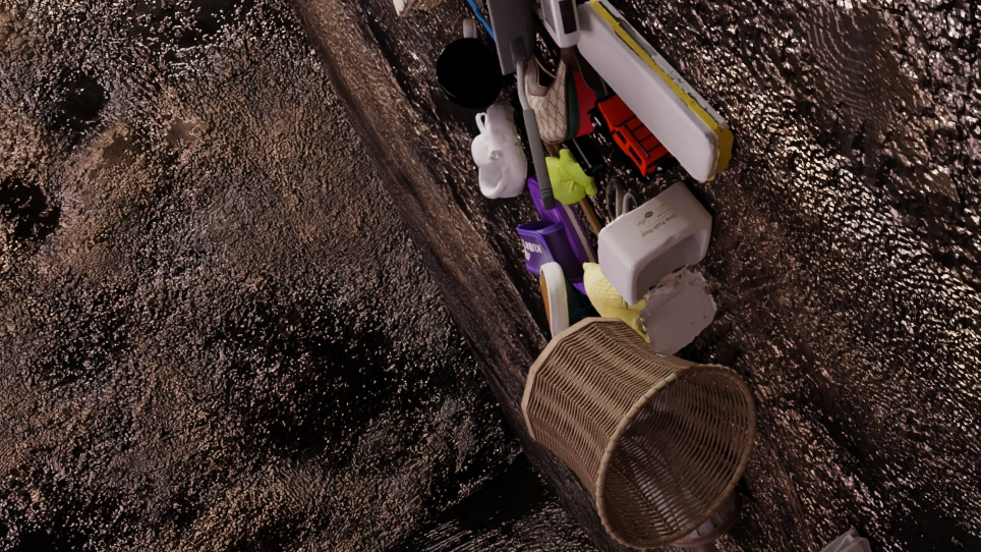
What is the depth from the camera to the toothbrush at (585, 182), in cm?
122.9
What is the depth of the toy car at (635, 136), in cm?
89.7
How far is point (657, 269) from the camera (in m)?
0.921
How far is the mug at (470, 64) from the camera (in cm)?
125.0
